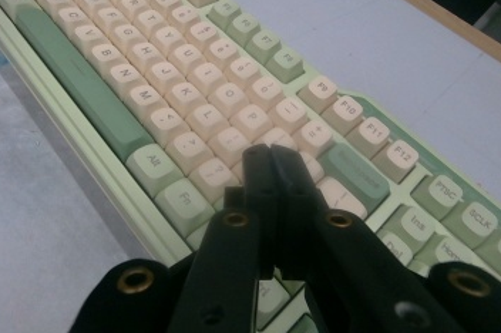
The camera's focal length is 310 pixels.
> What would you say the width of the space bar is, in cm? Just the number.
1.7
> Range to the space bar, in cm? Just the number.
14.7
